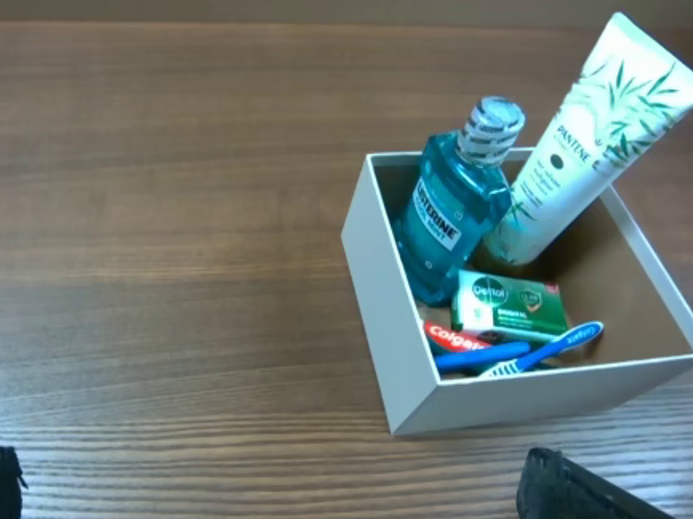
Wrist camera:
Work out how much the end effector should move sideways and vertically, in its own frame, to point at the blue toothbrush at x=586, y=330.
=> 24.0 centimeters right; 13.0 centimeters down.
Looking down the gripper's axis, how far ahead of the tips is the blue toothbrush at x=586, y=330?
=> ~27.1 centimeters.
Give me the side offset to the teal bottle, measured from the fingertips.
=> 12.5 centimeters right.
